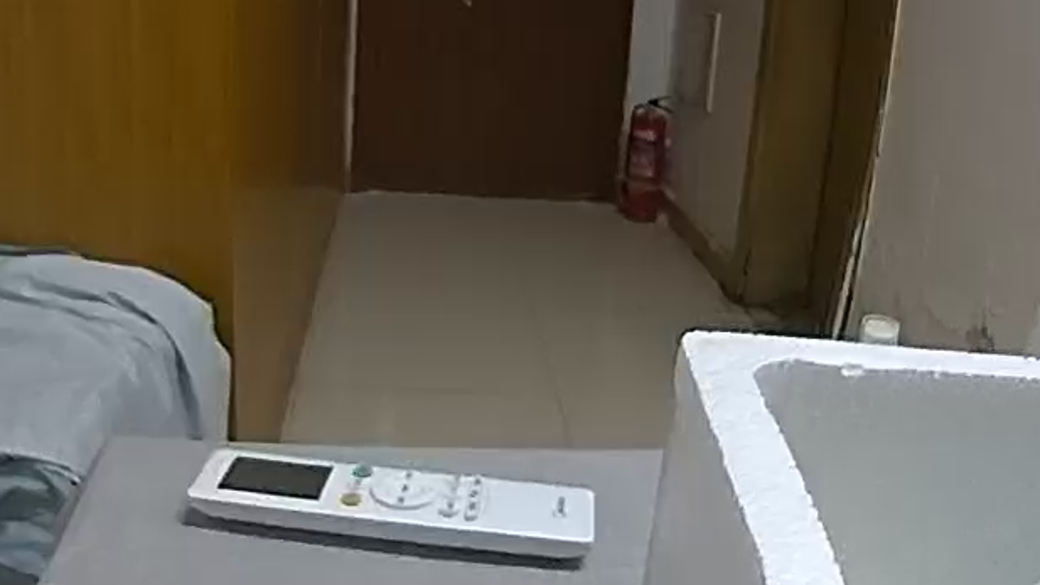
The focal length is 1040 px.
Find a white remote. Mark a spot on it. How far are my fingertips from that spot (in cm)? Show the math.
Where the fingertips would meet: pixel (450, 581), depth ≈ 13.1 cm
White remote: pixel (393, 508), depth ≈ 47.7 cm
Ahead = object depth − fingertip depth = 47.7 − 13.1 = 34.6 cm
Right of the fingertips ≈ -2.7 cm
Down from the fingertips ≈ 5.7 cm
Straight-line distance = √(ahead² + right² + down²) = √(34.6² + (-2.7)² + 5.7²) = 35.2 cm
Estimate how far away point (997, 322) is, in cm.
163.1
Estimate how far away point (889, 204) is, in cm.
207.0
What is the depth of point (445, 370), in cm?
249.9
